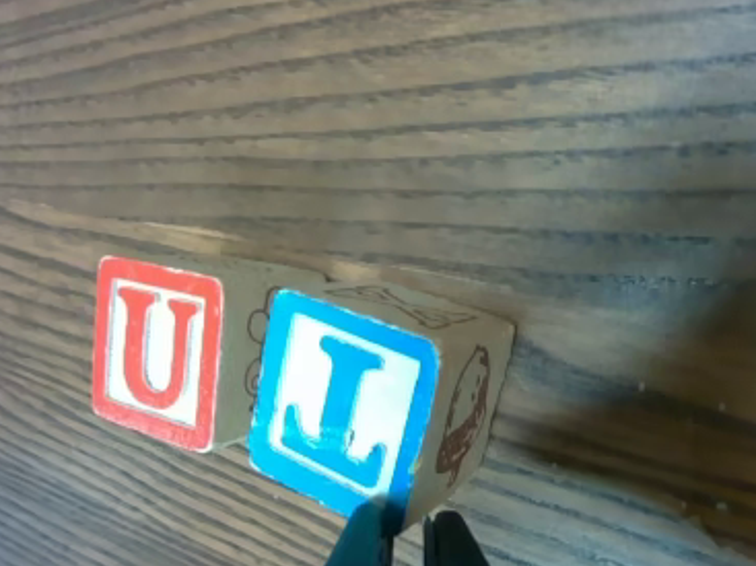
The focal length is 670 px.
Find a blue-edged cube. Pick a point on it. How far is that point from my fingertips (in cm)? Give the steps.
Where the fingertips would meet: pixel (427, 545), depth ≈ 9.5 cm
Blue-edged cube: pixel (382, 357), depth ≈ 9.4 cm
Ahead = object depth − fingertip depth = 9.4 − 9.5 = -0.1 cm
Right of the fingertips ≈ -0.6 cm
Down from the fingertips ≈ -2.7 cm
Total distance = √(ahead² + right² + down²) = √((-0.1)² + (-0.6)² + (-2.7)²) = 2.8 cm
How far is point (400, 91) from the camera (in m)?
0.13
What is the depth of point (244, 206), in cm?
14.5
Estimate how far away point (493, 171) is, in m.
0.12
